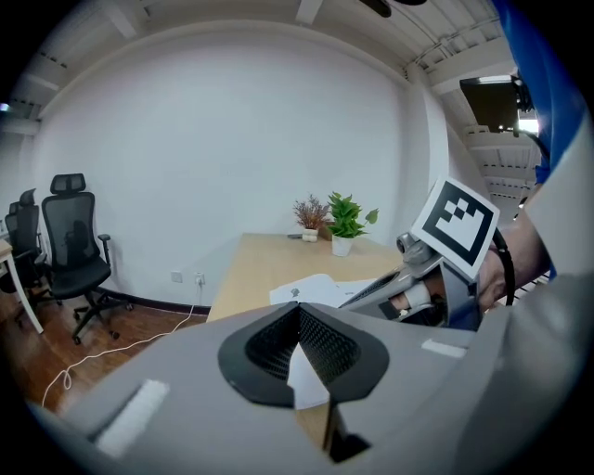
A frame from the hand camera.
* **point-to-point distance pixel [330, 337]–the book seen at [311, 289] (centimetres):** 26.7
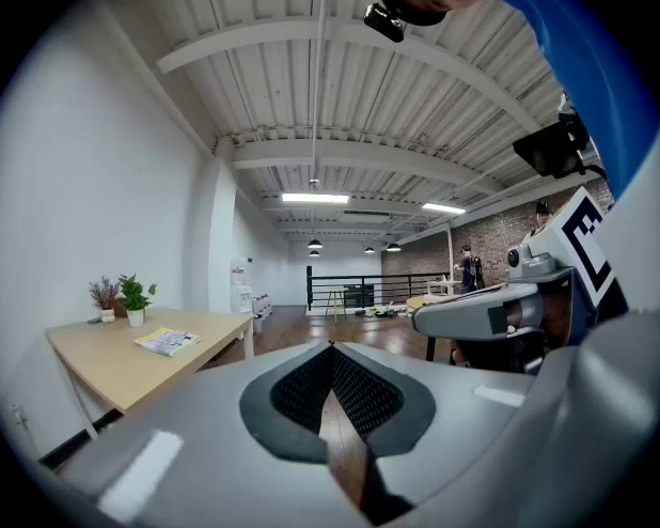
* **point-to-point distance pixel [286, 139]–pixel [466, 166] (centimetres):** 332.7
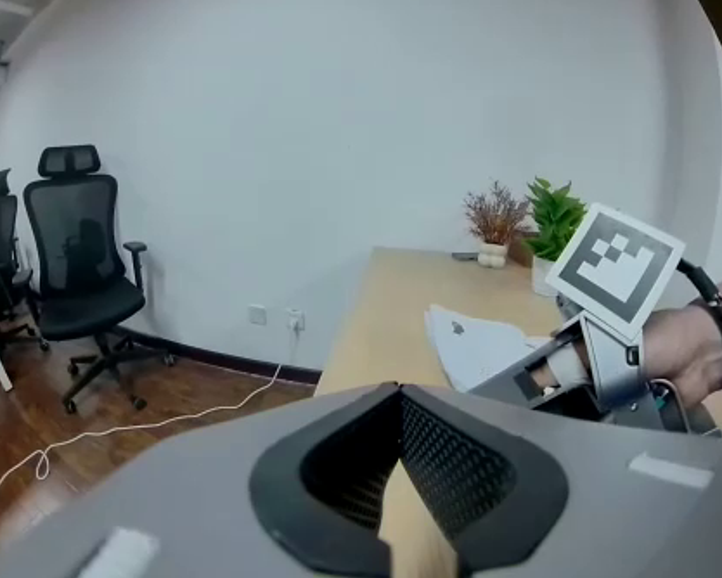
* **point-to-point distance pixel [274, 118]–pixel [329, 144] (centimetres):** 26.6
